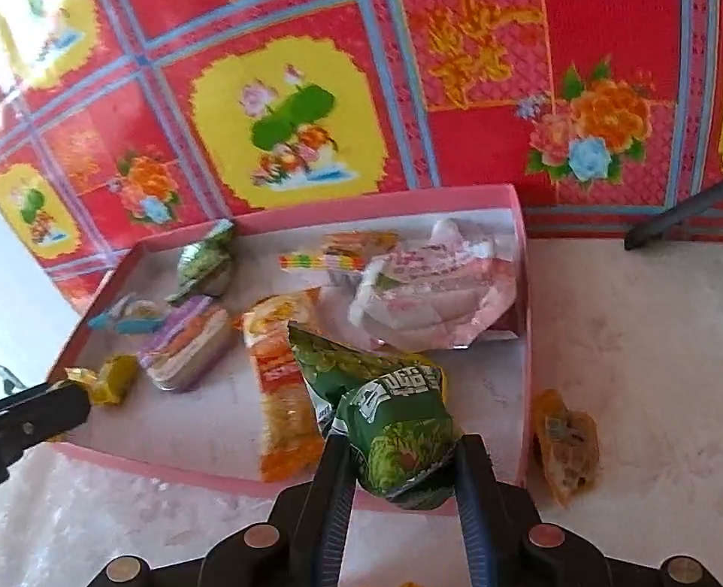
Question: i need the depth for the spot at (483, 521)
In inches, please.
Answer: 3.1 inches

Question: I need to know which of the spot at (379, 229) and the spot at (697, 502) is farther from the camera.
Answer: The spot at (379, 229)

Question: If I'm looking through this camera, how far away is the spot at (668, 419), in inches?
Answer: 6.1 inches

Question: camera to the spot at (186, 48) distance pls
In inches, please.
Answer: 8.8 inches

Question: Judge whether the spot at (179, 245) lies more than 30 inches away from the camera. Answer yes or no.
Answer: No

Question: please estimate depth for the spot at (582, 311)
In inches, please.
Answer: 8.2 inches

